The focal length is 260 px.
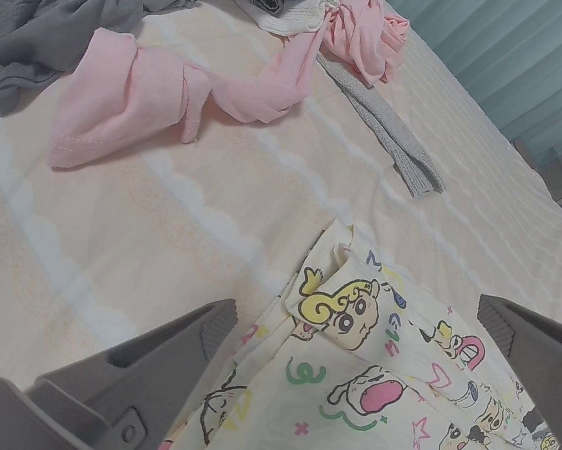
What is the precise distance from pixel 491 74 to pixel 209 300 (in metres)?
1.492

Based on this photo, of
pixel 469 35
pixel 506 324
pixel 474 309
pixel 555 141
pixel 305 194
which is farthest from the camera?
pixel 555 141

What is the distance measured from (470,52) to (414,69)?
0.831 metres

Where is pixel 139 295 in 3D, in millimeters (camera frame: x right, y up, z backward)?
(-70, -36, -126)

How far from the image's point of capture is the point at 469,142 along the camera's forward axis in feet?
1.538

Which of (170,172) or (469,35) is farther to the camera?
(469,35)

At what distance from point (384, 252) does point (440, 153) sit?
26.3cm

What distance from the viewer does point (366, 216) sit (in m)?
0.213

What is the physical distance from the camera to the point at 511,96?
2.821ft

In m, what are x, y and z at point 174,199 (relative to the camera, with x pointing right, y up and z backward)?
(-0.062, 0.013, -0.151)

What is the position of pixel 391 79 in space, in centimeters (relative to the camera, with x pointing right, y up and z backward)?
(17.9, 24.8, -36.5)

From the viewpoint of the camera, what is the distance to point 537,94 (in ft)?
2.500

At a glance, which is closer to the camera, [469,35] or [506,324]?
[506,324]

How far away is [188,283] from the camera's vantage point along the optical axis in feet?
0.453

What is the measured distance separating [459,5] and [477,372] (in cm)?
141.3

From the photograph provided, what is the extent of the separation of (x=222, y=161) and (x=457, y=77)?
1.406 meters

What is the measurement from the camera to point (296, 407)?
0.420 ft

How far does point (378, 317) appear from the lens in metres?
0.140

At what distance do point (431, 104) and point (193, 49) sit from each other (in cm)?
47.8

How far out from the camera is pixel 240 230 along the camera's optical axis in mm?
162

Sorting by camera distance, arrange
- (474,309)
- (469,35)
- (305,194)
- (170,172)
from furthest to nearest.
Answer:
(469,35) → (474,309) → (305,194) → (170,172)

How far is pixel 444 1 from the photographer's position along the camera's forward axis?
74.5cm

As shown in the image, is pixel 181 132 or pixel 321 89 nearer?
pixel 181 132
